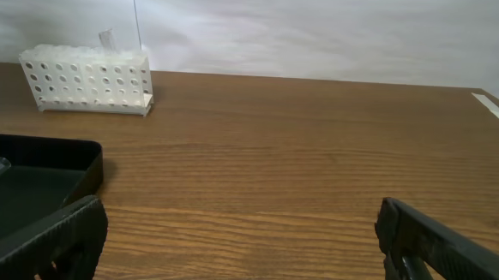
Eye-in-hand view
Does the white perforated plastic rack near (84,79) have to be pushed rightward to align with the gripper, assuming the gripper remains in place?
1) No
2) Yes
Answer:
2
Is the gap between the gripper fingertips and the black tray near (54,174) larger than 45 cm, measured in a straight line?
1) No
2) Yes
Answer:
1
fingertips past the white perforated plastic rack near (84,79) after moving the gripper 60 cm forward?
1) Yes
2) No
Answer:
1
